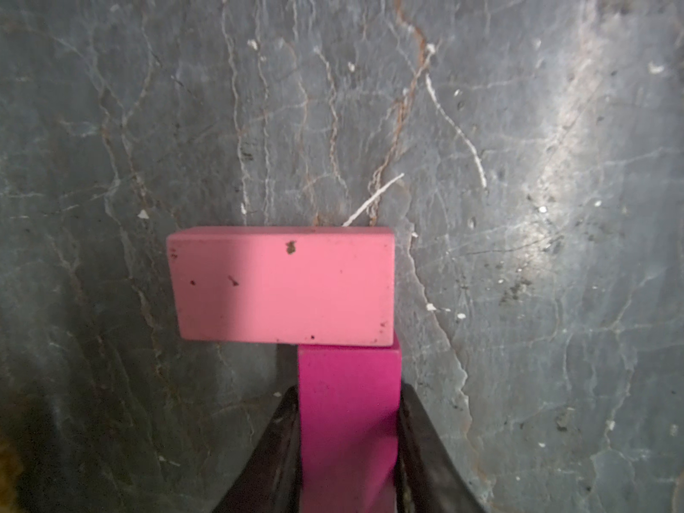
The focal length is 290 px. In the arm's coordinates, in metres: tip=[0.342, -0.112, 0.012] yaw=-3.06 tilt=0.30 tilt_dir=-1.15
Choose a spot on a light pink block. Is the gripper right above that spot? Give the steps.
Light pink block: pixel (283, 286)
Where the gripper would land: (350, 407)
Gap right in the picture ≈ -0.014 m
Gap up in the picture ≈ 0.045 m
Picture right, in the arm's axes = (cos(yaw), sin(yaw)) = (cos(-3.06), sin(-3.06)) = (-0.997, -0.082)
Picture up, in the arm's axes = (-sin(yaw), cos(yaw)) = (0.082, -0.997)
Move = gap right · picture right + gap up · picture up = -0.014 · (-0.997, -0.082) + 0.045 · (0.082, -0.997) = (0.018, -0.044) m
New position = tip + move = (0.342, -0.112) + (0.018, -0.044) = (0.360, -0.156) m
Distance to move = √(0.018² + (-0.044)²) = 0.048 m
Lined up (within 0.02 m)? 0.048 ≥ 0.02, so no
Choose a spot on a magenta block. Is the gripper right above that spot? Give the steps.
Magenta block: pixel (349, 443)
Where the gripper would land: (350, 407)
Gap right in the picture ≈ 0.002 m
Gap up in the picture ≈ 0.007 m, ignoring height (the point only appears below the landing spot because of the viewpoint)
Picture right, in the arm's axes = (cos(yaw), sin(yaw)) = (cos(-3.06), sin(-3.06)) = (-0.997, -0.082)
Picture up, in the arm's axes = (-sin(yaw), cos(yaw)) = (0.082, -0.997)
Move = gap right · picture right + gap up · picture up = 0.002 · (-0.997, -0.082) + 0.007 · (0.082, -0.997) = (-0.001, -0.007) m
New position = tip + move = (0.342, -0.112) + (-0.001, -0.007) = (0.341, -0.119) m
Distance to move = √((-0.001)² + (-0.007)²) = 0.007 m
Lined up (within 0.02 m)? 0.007 < 0.02, so yes
